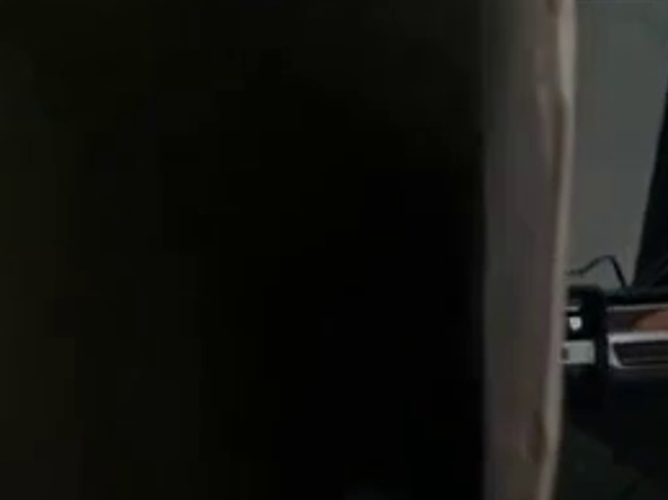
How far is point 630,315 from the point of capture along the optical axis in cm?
68.6

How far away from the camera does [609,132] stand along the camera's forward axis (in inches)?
132.16

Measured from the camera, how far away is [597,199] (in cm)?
291.3

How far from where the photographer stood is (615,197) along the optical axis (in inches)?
115.17

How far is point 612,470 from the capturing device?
7.6cm

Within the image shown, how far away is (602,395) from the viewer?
0.629 m
